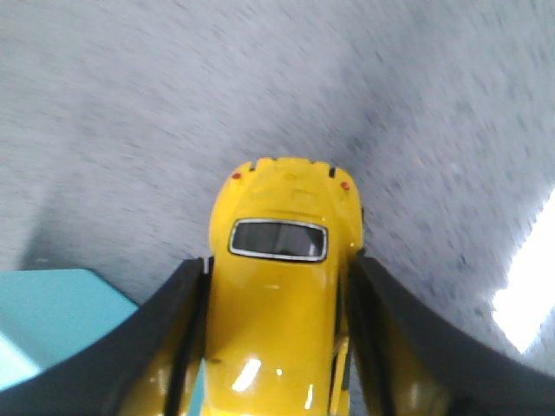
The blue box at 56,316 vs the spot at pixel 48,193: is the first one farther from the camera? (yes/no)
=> No
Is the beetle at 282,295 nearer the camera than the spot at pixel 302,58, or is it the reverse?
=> The beetle at 282,295
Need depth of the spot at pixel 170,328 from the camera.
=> 83 millimetres
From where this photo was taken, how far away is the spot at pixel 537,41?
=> 209 millimetres
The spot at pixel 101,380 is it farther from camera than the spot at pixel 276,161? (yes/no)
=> No
